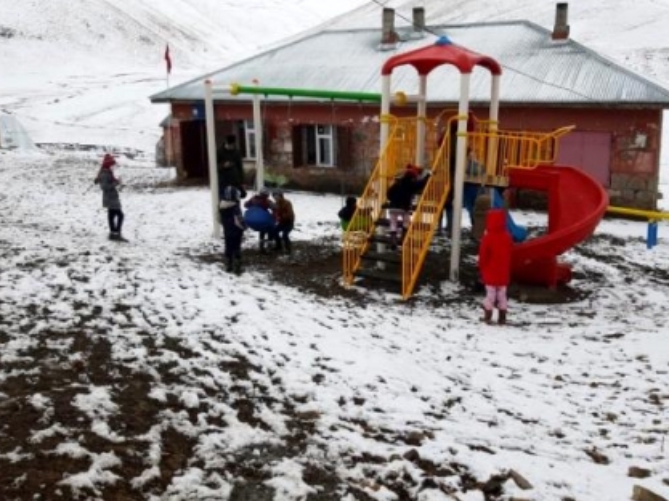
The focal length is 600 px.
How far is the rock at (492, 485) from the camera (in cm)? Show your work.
Opposite edges: (484, 493), (508, 474)
True span ≈ 24.1 cm
Span in the image = √((508 - 484)² + (493 - 474)²) = 31 px
Depth = focal length × true span / span in the image = 600 × 24.1 / 31 = 466.5 cm
